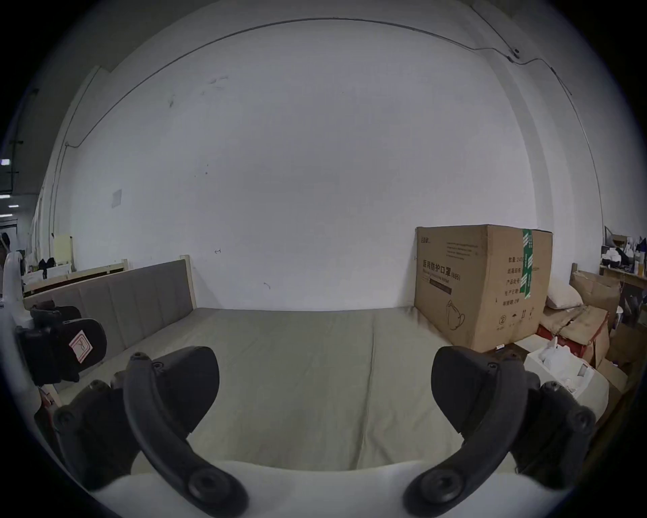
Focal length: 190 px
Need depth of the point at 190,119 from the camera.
100.3 cm
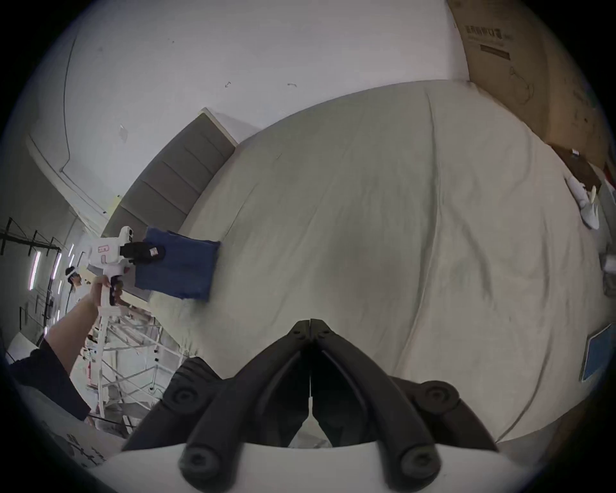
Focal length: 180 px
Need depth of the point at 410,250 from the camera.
22.9 cm
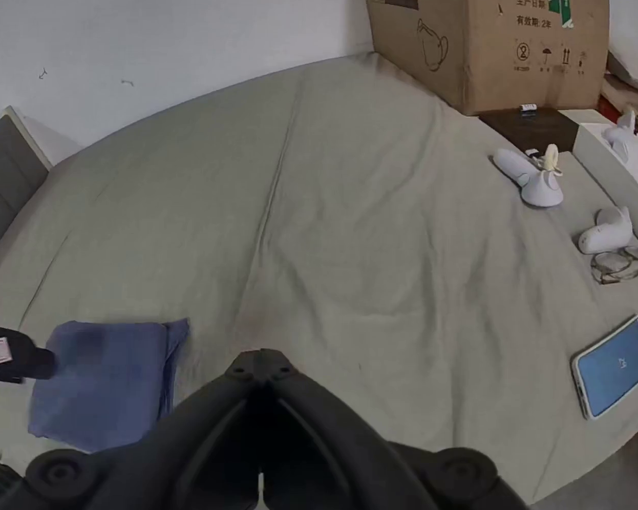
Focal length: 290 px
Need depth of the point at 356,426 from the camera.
6.9 cm
